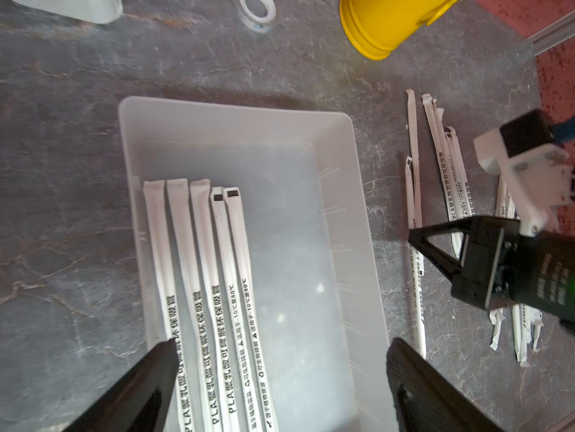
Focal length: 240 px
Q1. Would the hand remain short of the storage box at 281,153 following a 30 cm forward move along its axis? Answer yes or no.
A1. no

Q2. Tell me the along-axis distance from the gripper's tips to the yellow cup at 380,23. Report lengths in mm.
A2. 276 mm more.

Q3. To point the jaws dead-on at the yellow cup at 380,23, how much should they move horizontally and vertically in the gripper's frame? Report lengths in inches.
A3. The in-plane displacement from the gripper axis to the yellow cup at 380,23 amounts to 4.5 in to the right and 5.7 in up.

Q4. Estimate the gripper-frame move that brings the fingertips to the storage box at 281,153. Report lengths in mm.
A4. Shift 2 mm to the right, 29 mm up and 178 mm forward.

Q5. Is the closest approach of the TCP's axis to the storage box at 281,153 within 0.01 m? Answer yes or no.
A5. no

